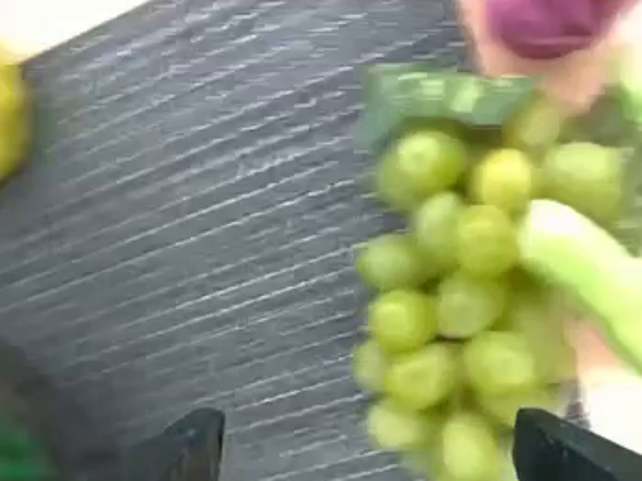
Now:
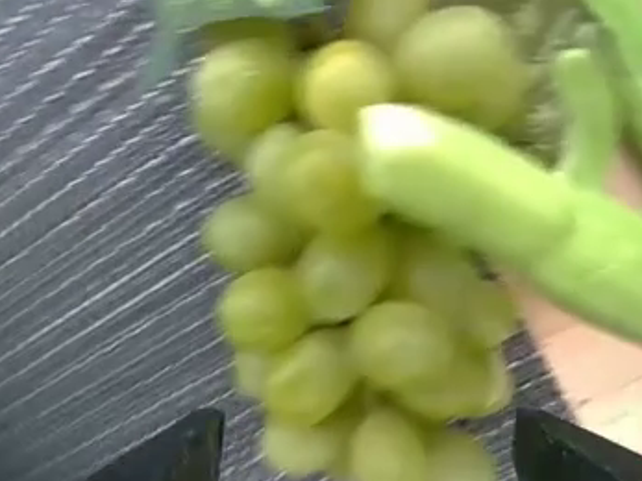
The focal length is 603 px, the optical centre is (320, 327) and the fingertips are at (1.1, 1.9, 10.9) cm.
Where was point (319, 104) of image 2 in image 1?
[487, 187]
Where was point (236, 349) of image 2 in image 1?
[362, 344]
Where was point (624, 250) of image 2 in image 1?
out of view
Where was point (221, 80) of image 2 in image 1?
[416, 155]
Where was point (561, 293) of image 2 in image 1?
[628, 347]
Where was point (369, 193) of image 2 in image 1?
[517, 254]
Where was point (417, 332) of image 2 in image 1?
[520, 355]
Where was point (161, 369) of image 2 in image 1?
[279, 352]
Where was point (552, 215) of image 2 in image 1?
[636, 293]
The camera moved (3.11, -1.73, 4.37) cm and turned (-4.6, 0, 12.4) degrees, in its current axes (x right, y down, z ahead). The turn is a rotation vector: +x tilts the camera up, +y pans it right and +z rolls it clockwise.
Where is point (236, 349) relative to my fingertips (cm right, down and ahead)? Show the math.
Match in image 1: (362, 344)
Lens distortion: small
Corrected for the turn = (362, 344) rotated by (4.6, 0, -12.4) degrees = (360, 286)
Parallax in x = 360 - 236 = 124 px
Pixels from centre = 360 - 320 = 40 px
Depth = (focal length * move right - pixels from centre * move ahead) / parallax = (603 * 3.11 - 40 * 4.37) / 124 = (1875.33 - 174.8) / 124 = 1700.53 / 124 = 13.7 cm
Right of the camera = (x - centre x) * depth / focal length = (236 - 320) * 13.7 / 603 = -1.9 cm
Down from the camera = (y - centre y) * depth / focal length = (349 - 327) * 13.7 / 603 = 0.5 cm
From the fingertips = (right, down, depth) - fingertips = (-1.9, 0.5, 13.7) - (1.1, 1.9, 10.9) = (-3.0, -1.4, 2.8) cm
Between the fingers? no
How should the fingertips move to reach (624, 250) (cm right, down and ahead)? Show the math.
Match in image 1: out of view, so can't triangulate
Depth by eye ~ 10.4 cm
Right of the camera = (x - centre x) * depth / focal length = (624 - 320) * 10.4 / 603 = 5.2 cm
Down from the camera = (y - centre y) * depth / focal length = (250 - 327) * 10.4 / 603 = -1.3 cm
From the fingertips = (right, down, depth) - fingertips = (5.2, -1.3, 10.4) - (1.1, 1.9, 10.9) = (4.1, -3.2, -0.5) cm
Between the fingers? no
